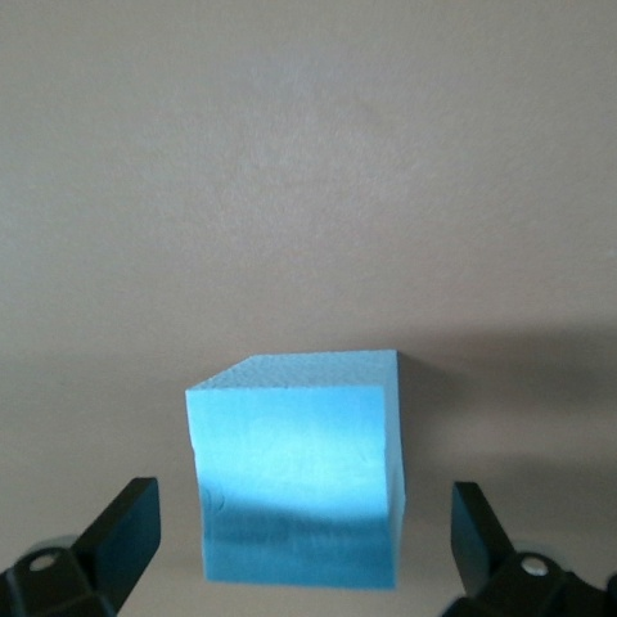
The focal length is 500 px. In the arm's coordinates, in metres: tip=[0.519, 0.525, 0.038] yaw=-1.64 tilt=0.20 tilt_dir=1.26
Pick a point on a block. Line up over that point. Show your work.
Block: at (295, 463)
Where the gripper would land: (309, 491)
Gap right in the image ≈ 0.004 m
Gap up in the image ≈ 0.021 m
Image right, in the arm's axes = (cos(yaw), sin(yaw)) = (cos(-1.64), sin(-1.64)) = (-0.069, -0.998)
Image up, in the arm's axes = (-sin(yaw), cos(yaw)) = (0.998, -0.069)
Move = gap right × image right + gap up × image up = 0.004 × (-0.069, -0.998) + 0.021 × (0.998, -0.069) = (0.021, -0.005) m
New position = tip + move = (0.519, 0.525) + (0.021, -0.005) = (0.540, 0.520) m
Length of the move = √(0.021² + (-0.005)²) = 0.022 m
Lined up to begin with (within 0.02 m)? 0.022 ≥ 0.02, so no
